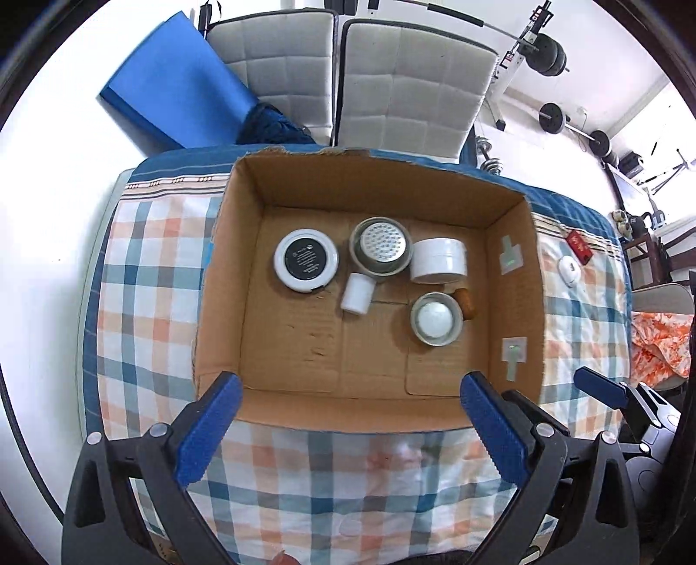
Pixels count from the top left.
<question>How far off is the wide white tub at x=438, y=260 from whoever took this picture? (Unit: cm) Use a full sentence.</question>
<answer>The wide white tub at x=438, y=260 is at a depth of 27.4 centimeters.</answer>
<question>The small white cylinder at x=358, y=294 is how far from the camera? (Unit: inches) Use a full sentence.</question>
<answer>From the lens, the small white cylinder at x=358, y=294 is about 12.0 inches away.</answer>
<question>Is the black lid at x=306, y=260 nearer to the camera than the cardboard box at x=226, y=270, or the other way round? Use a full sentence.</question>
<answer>Between the black lid at x=306, y=260 and the cardboard box at x=226, y=270, the nearer to the camera turns out to be the cardboard box.</answer>
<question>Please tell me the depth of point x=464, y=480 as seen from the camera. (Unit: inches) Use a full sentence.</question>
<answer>From the viewpoint of this photo, point x=464, y=480 is 11.3 inches away.</answer>
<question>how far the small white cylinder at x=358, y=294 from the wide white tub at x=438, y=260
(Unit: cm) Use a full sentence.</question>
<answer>The distance of the small white cylinder at x=358, y=294 from the wide white tub at x=438, y=260 is about 9.8 centimeters.</answer>
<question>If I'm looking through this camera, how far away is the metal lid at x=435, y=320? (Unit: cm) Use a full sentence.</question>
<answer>In this image, the depth of the metal lid at x=435, y=320 is roughly 30.2 centimeters.</answer>
